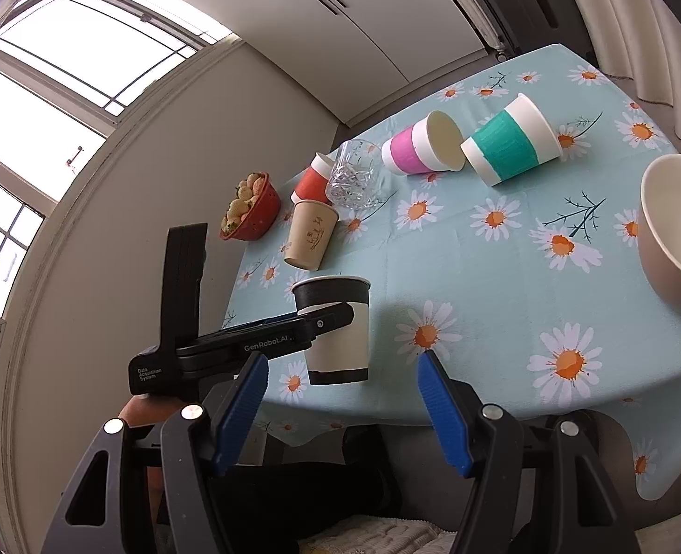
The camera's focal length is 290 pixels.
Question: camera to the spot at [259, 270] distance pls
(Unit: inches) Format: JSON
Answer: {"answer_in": 22.4}

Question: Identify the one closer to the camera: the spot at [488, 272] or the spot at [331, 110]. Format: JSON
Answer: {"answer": "spot at [488, 272]"}

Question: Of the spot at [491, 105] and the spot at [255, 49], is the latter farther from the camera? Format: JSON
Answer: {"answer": true}

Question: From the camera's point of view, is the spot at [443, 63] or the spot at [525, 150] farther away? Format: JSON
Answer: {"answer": "spot at [443, 63]"}

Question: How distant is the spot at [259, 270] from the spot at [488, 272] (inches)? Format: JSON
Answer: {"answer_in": 17.7}

